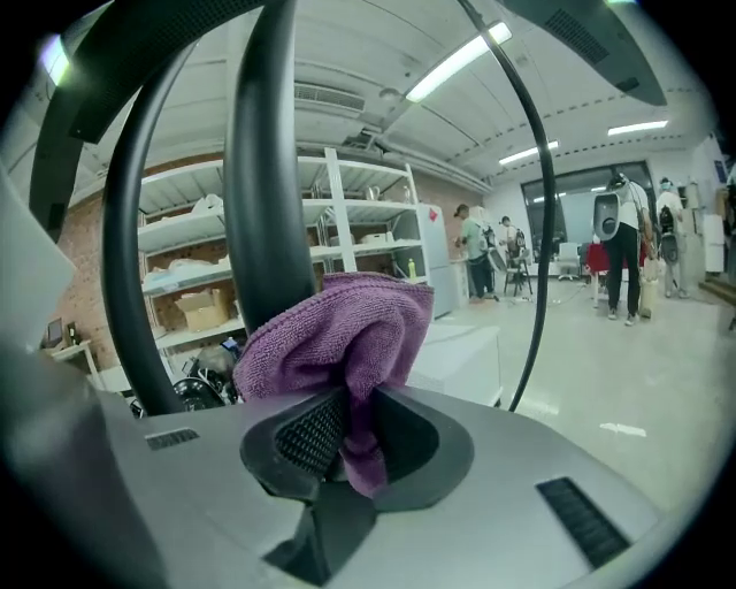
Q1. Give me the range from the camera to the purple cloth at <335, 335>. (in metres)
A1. 0.10 m

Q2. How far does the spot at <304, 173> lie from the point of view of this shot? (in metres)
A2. 1.47 m

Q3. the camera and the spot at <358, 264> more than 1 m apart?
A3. Yes

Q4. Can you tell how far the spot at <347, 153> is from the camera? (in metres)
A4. 2.12 m

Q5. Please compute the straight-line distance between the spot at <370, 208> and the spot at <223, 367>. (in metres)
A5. 1.99 m

